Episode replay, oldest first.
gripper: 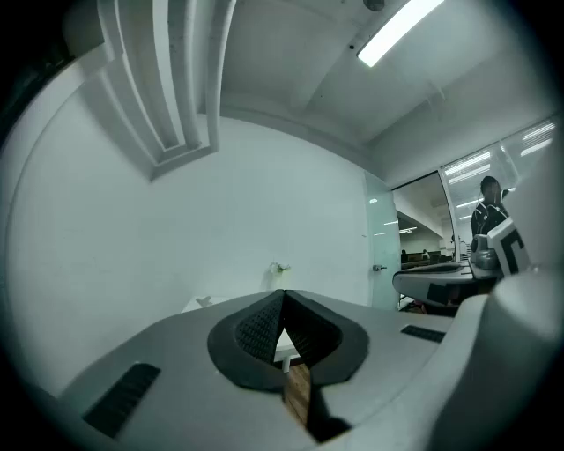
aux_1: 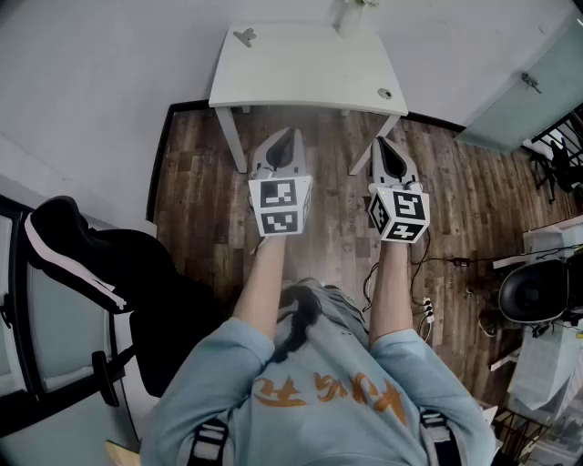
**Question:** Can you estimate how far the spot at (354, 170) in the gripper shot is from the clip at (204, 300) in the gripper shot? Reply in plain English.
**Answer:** About 2.30 metres apart.

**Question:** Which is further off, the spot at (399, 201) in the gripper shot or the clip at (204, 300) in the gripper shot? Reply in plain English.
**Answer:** The farther one is the spot at (399, 201) in the gripper shot.

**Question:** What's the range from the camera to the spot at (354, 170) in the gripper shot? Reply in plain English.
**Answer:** The spot at (354, 170) in the gripper shot sits about 1.76 metres away.

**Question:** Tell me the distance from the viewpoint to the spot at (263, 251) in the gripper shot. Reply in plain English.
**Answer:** I'd estimate 1.07 metres.

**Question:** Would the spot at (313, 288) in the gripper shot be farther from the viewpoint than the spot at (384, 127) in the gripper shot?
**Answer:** no

